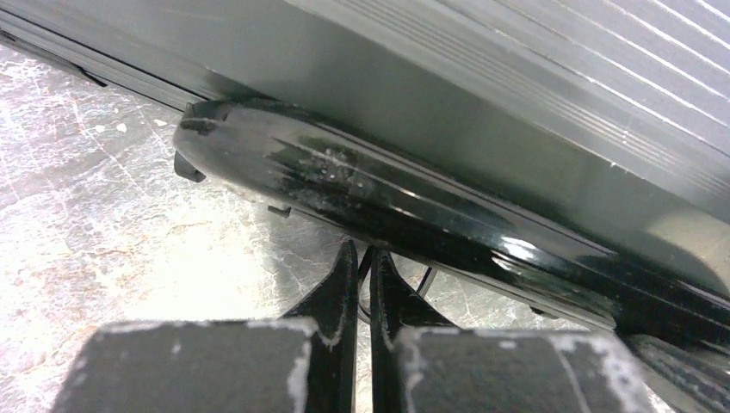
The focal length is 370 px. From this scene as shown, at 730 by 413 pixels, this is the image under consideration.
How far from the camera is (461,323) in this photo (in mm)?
165

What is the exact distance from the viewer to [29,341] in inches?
5.19

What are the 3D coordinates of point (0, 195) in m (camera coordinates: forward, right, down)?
(0.130, -0.130, -0.004)

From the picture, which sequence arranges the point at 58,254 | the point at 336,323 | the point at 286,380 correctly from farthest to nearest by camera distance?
the point at 58,254
the point at 336,323
the point at 286,380

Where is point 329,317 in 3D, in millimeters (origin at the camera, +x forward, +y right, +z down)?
(79, -9, 24)

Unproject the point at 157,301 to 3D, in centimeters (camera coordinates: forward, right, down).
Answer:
(14.0, -8.1, 3.6)

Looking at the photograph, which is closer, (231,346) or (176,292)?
(231,346)

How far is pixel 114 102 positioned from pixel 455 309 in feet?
0.522

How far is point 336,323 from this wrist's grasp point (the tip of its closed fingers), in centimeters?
7.5

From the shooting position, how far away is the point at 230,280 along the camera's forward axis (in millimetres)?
145

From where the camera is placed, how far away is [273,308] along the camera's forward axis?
0.149 metres

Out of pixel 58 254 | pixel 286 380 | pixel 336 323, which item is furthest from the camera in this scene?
pixel 58 254

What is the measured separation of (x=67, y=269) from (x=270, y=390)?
0.479 feet

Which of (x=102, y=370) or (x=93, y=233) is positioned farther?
(x=93, y=233)

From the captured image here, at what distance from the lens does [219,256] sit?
144mm

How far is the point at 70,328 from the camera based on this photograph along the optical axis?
0.134 meters

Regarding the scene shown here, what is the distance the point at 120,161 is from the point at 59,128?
2.3 cm

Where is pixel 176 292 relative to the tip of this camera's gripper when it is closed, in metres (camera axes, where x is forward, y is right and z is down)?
(-0.008, -0.072, 0.014)

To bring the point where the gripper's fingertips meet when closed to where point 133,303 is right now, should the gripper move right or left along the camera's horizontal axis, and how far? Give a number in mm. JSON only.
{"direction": "left", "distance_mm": 87}

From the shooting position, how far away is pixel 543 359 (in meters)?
0.032

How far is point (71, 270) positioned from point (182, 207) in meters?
0.044

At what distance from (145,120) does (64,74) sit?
0.031m

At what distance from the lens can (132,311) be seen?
13.8cm

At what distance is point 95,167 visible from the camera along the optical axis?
0.444 ft

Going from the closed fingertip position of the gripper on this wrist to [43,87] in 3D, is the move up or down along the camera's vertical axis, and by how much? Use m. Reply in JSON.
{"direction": "up", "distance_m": 0.062}

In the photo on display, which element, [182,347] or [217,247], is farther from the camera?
[217,247]

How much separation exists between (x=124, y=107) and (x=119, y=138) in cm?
1.1
